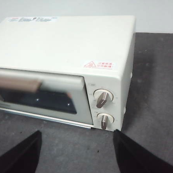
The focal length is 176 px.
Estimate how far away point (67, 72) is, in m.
0.307
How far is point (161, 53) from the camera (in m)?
0.608
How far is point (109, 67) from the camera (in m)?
0.296
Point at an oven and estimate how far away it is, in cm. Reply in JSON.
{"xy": [58, 47], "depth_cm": 36.4}
